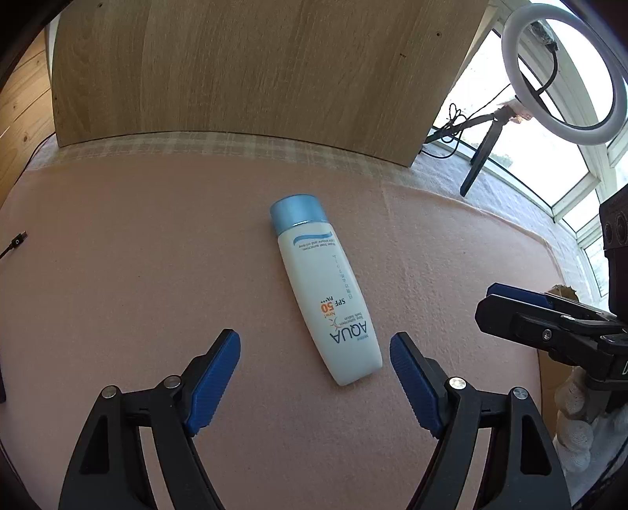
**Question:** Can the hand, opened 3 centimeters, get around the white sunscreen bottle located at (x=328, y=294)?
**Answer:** Nope

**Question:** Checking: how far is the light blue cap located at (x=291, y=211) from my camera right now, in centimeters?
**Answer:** 18.0 centimeters

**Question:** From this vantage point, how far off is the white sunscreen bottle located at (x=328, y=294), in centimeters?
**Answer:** 15.8 centimeters

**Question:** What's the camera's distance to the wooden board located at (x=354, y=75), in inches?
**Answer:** 8.3 inches

